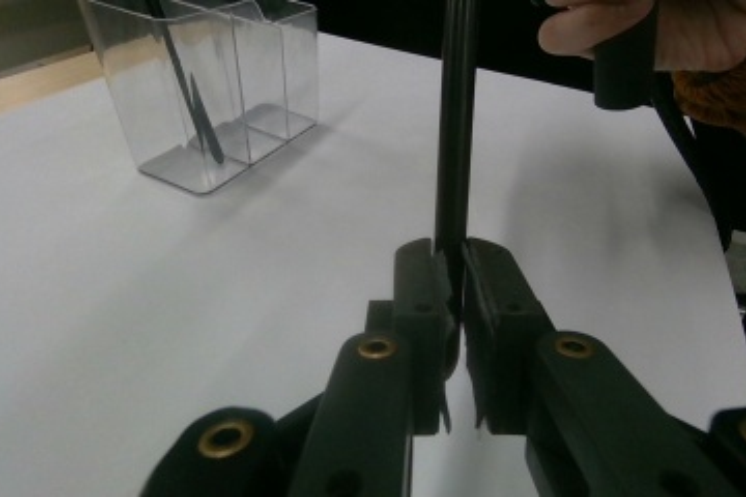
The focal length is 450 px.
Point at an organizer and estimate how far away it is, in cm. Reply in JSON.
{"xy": [210, 61], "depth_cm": 23.5}
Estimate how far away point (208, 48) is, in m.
0.231
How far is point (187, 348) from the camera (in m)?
0.192
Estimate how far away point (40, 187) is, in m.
0.261
